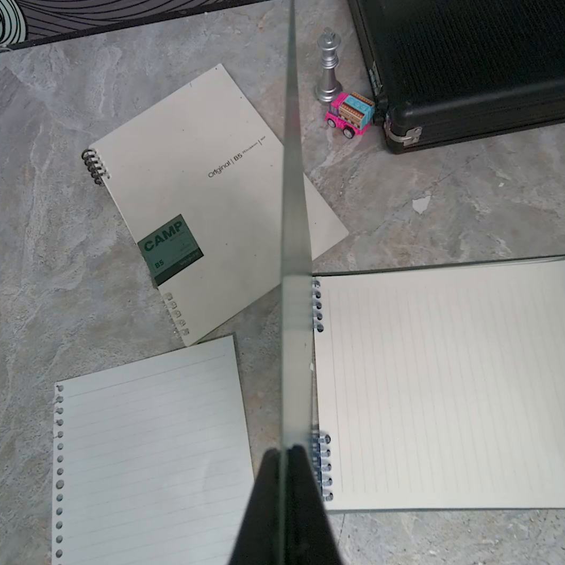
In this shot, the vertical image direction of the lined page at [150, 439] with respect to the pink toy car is down.
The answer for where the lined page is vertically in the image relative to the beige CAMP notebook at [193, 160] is down.
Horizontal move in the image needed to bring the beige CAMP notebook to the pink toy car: right.
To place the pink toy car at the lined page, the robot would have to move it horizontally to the left in the image.
